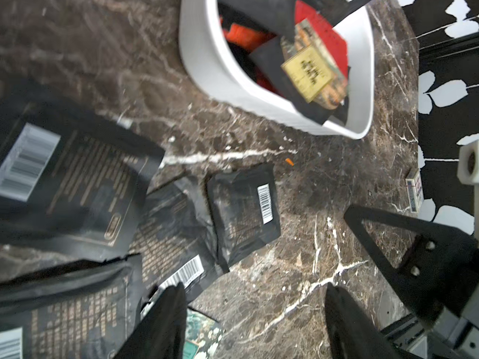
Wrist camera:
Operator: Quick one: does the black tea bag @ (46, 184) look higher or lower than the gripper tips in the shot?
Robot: Higher
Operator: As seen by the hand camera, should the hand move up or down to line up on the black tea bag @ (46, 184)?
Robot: up
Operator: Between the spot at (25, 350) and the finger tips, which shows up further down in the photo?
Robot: The spot at (25, 350)
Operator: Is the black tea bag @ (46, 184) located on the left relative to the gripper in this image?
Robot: Yes
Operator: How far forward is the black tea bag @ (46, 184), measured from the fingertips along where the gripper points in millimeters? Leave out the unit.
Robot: 53
